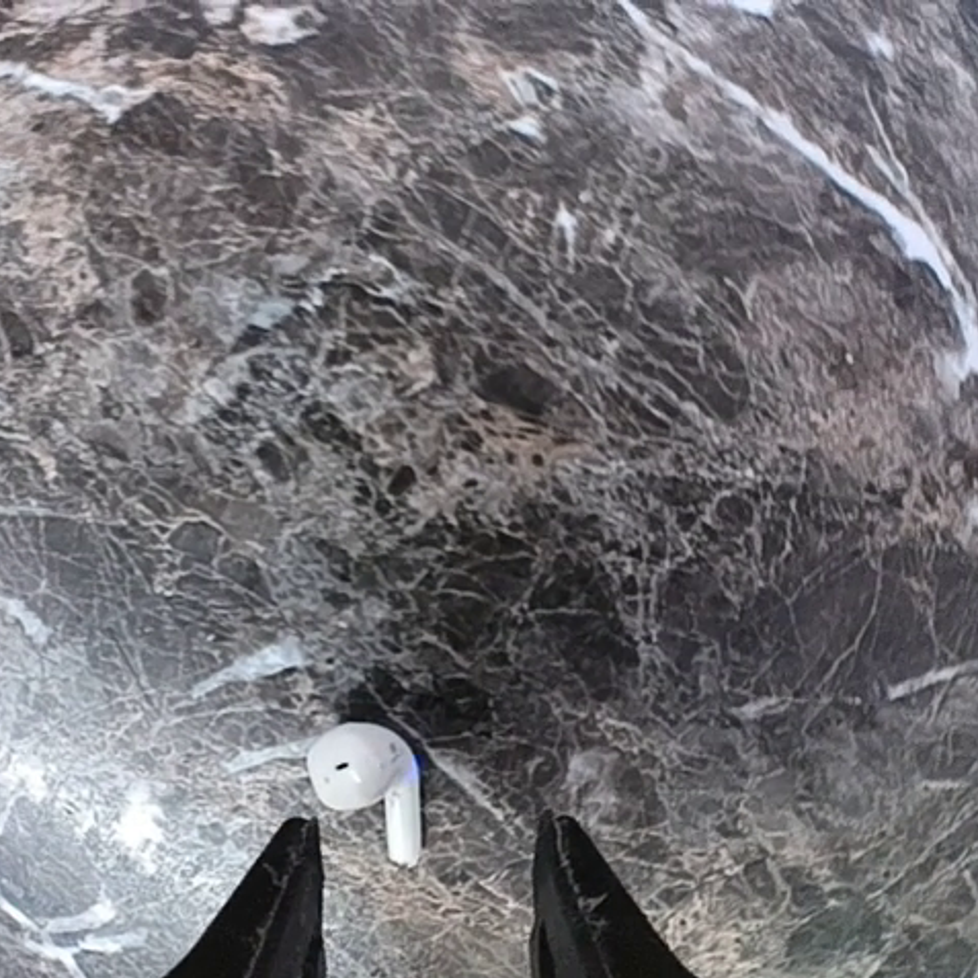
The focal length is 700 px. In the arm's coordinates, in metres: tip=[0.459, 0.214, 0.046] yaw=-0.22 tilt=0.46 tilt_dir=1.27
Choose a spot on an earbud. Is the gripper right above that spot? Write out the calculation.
Earbud: pixel (359, 763)
Going straight down, the gripper lands at: (423, 785)
Gap right in the picture ≈ -0.011 m
Gap up in the picture ≈ 0.008 m
Picture right, in the arm's axes = (cos(yaw), sin(yaw)) = (cos(-0.22), sin(-0.22)) = (0.976, -0.218)
Picture up, in the arm's axes = (-sin(yaw), cos(yaw)) = (0.218, 0.976)
Move = gap right * picture right + gap up * picture up = -0.011 * (0.976, -0.218) + 0.008 * (0.218, 0.976) = (-0.009, 0.010) m
New position = tip + move = (0.459, 0.214) + (-0.009, 0.010) = (0.450, 0.224) m
Length of the move = sqrt((-0.009)^2 + 0.010^2) = 0.013 m
Lined up (within 0.02 m)? 0.013 < 0.02, so yes
